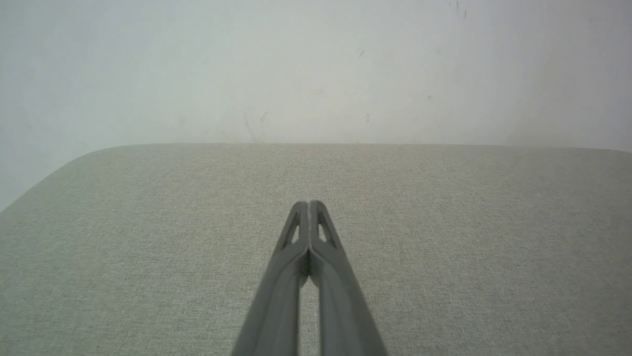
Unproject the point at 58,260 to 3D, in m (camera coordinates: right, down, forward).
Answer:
(-0.235, 0.076, 0.229)

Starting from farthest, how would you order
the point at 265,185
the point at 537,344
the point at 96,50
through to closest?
the point at 96,50, the point at 265,185, the point at 537,344

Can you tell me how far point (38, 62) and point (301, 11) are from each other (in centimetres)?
50.1

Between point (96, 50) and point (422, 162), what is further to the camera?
point (96, 50)

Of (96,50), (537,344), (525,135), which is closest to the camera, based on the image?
(537,344)

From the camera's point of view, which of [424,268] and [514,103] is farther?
[514,103]

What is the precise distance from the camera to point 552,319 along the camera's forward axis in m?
0.180

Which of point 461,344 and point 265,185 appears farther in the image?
point 265,185

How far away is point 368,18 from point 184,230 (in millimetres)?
426

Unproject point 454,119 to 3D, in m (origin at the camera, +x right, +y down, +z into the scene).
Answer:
(0.293, -0.123, 0.542)

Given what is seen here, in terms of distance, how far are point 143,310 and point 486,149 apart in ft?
1.512

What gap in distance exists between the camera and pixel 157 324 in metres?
0.183

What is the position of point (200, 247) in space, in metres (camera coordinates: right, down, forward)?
(-0.105, 0.063, 0.237)

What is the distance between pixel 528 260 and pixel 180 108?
590 mm

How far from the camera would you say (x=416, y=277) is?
0.211m

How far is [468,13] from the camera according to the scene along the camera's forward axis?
424mm

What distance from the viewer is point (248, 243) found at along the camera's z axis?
0.782 ft

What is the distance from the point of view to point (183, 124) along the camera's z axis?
54.0cm

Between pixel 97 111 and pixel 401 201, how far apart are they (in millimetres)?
618

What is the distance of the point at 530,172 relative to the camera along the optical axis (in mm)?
331

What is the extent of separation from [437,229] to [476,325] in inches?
3.53

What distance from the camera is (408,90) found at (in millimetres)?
505

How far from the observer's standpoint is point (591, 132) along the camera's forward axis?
554 millimetres
